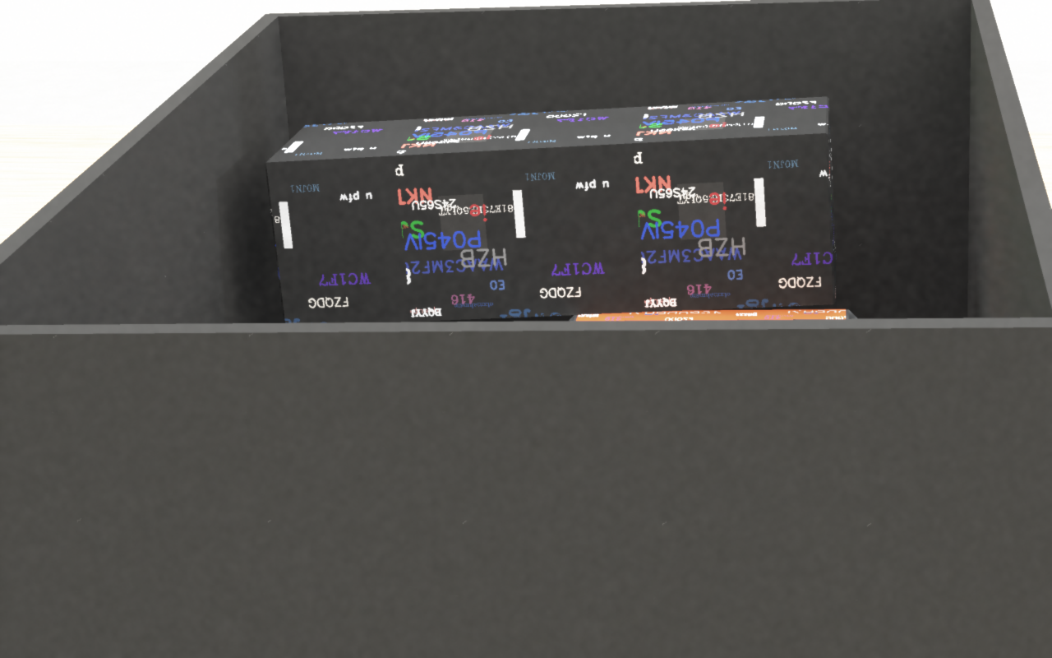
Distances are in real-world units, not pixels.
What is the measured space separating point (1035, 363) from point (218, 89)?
1.333ft

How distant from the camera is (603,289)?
2.781 ft

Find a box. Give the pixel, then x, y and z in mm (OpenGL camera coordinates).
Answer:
(556, 213), at (11, 43, -841)

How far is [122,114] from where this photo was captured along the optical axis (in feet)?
16.707

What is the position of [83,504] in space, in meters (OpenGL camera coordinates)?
(-0.116, -0.046, -0.593)

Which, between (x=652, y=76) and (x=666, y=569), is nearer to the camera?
(x=666, y=569)

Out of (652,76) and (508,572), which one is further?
(652,76)

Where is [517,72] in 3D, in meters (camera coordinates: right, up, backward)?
(-0.004, 0.107, -0.943)

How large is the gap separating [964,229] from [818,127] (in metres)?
0.139

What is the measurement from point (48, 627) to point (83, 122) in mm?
4554

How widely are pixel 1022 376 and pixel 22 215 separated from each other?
867 mm

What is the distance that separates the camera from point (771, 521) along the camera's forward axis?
0.568 m

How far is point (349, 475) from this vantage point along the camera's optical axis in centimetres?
57.9

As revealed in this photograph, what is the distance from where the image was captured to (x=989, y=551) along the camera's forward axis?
0.563 m

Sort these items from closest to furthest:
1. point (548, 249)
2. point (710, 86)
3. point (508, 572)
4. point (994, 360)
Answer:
point (994, 360) → point (508, 572) → point (548, 249) → point (710, 86)

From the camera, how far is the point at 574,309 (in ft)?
2.793

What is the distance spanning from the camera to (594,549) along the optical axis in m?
0.577

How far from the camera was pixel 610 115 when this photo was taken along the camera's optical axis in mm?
880
